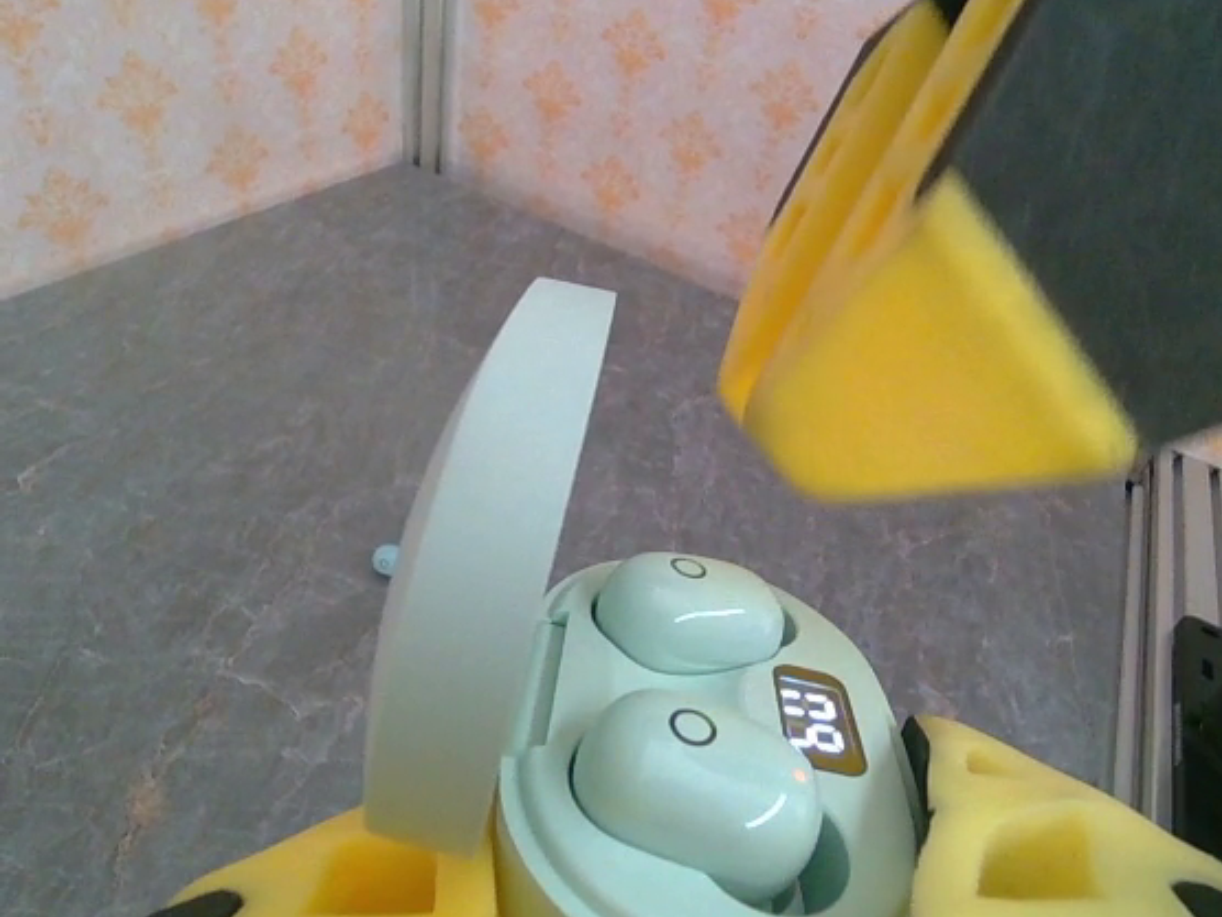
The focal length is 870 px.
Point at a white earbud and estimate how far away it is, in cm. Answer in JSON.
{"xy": [682, 777], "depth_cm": 6.8}
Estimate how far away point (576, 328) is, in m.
0.074
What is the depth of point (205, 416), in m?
0.499
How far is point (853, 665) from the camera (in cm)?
9.9
